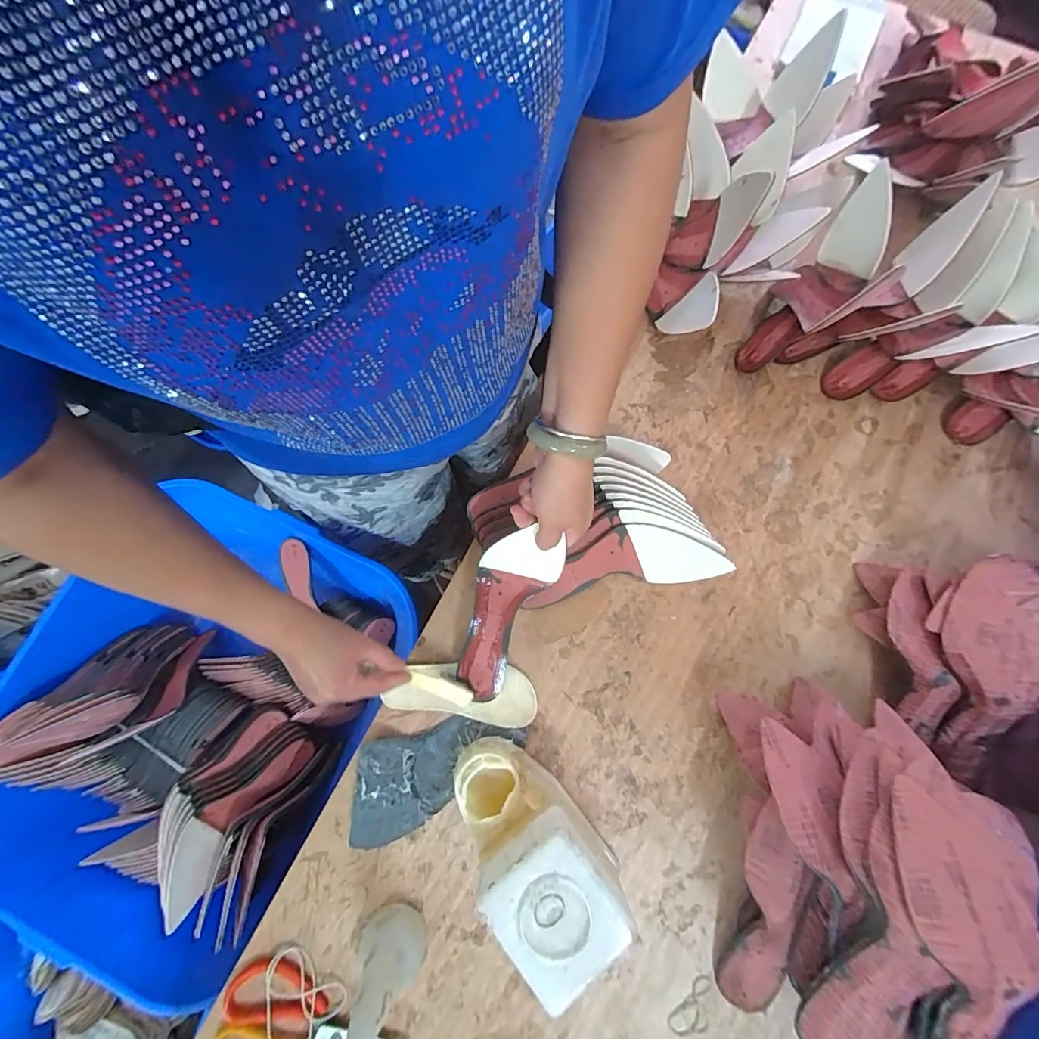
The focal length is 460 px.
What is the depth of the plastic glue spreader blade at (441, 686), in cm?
51.8
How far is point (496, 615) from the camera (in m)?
0.489
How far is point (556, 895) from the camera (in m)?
0.416
